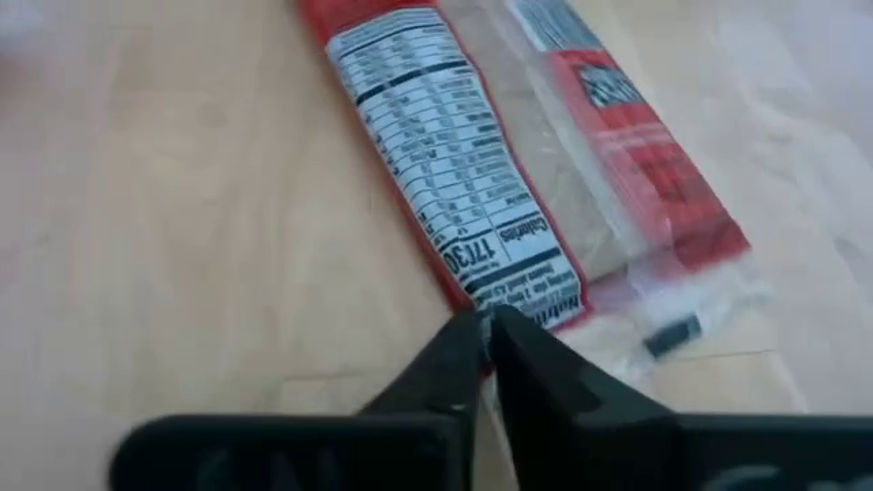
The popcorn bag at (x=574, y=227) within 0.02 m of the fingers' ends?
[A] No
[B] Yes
[A] No
